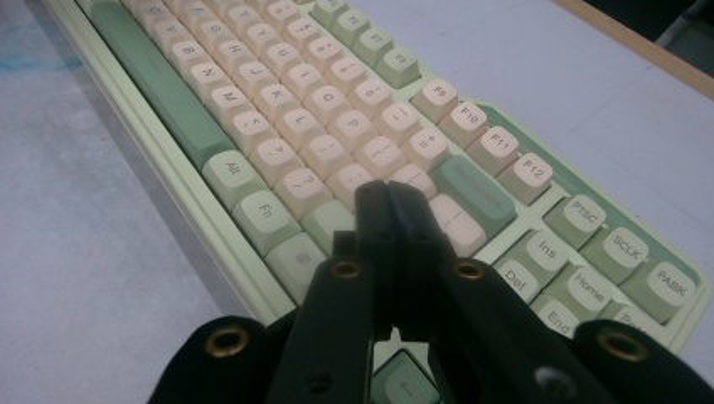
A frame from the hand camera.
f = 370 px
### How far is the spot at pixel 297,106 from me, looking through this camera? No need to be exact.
169mm

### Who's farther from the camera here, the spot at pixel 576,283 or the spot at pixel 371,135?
The spot at pixel 371,135

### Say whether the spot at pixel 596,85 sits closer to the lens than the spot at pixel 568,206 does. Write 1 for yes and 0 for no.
0

